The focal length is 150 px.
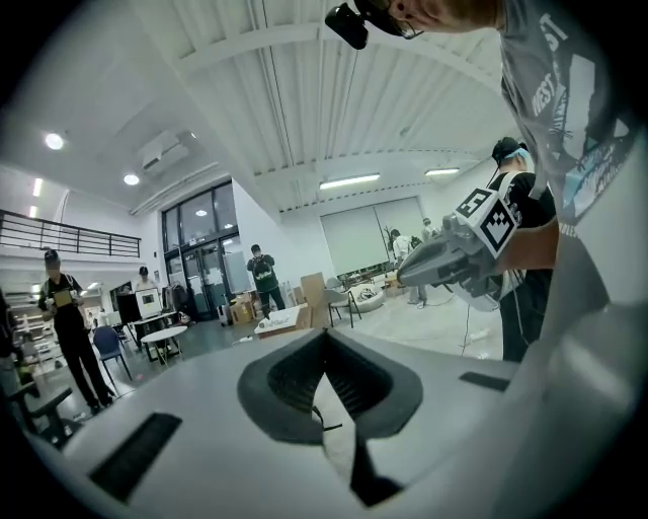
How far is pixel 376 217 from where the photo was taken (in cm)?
453.6

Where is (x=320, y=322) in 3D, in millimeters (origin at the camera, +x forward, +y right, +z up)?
(3017, -47, -1378)

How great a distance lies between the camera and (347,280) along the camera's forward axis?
13.989 feet

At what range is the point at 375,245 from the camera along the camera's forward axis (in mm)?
4493

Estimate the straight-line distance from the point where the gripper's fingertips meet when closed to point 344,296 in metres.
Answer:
2.578

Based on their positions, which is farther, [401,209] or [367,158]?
[401,209]

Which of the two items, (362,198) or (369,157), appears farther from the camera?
(362,198)

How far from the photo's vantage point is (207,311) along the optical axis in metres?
4.290

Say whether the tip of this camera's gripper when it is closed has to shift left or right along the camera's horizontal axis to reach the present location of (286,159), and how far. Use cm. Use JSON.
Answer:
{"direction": "left", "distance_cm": 57.6}

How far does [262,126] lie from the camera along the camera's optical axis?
1382mm

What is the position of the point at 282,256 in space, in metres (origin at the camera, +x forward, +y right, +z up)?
(4.212, -1.112, -0.021)

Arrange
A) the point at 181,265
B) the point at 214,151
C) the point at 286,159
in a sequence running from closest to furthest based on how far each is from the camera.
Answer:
the point at 214,151 → the point at 286,159 → the point at 181,265

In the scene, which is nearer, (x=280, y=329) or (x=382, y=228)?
(x=280, y=329)

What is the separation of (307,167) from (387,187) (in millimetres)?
3072

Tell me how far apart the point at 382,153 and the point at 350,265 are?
2.935 m

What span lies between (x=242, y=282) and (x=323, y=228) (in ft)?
9.909

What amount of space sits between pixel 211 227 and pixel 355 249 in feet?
15.900

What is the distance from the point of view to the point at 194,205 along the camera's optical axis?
454.6 centimetres

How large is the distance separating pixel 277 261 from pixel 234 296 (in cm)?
193.1

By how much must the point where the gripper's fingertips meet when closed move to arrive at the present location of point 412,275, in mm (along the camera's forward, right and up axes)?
(106, 131, 24)

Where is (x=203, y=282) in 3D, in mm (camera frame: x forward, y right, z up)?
(4355, -4016, -878)

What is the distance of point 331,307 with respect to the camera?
2.858 meters

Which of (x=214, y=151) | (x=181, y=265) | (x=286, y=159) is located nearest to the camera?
(x=214, y=151)

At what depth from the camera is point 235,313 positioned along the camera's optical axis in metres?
3.408

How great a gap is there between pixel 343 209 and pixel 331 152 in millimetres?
2273

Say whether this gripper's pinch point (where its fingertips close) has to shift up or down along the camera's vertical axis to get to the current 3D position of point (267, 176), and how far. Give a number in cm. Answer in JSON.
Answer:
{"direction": "up", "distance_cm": 136.9}

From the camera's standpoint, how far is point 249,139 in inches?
59.34
